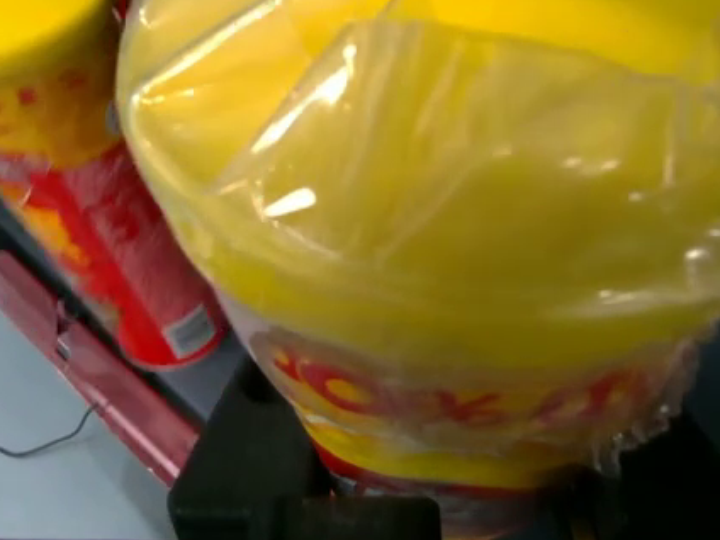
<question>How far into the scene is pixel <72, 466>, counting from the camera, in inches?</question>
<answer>46.9 in</answer>
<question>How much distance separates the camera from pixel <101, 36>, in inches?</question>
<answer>6.4 in</answer>
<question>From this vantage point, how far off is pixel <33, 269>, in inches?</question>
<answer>14.6 in</answer>
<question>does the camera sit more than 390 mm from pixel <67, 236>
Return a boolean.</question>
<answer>False</answer>
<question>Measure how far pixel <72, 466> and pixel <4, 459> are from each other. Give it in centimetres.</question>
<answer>15.2 cm</answer>
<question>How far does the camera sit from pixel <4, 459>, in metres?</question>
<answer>1.210 m</answer>
